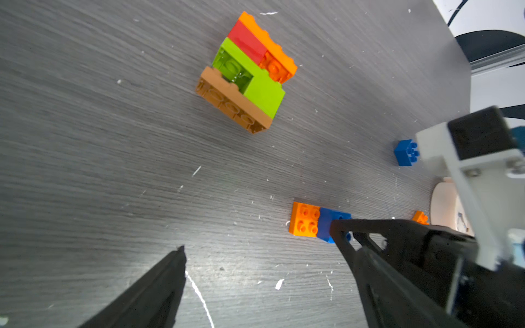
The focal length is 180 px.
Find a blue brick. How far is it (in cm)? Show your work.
Position in the image: (405, 152)
Opposite edges: (403, 140), (410, 165)
Apparent size = √((410 - 403)² + (165 - 140)²) = 26 px
True size ≈ 4.2 cm
Depth = focal length × true size / apparent size = 180 × 4.2 / 26 = 29.1 cm
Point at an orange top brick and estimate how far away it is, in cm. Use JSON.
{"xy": [247, 18], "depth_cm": 15.1}
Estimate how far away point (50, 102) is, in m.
0.114
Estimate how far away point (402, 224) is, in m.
0.122
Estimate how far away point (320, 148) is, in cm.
23.0
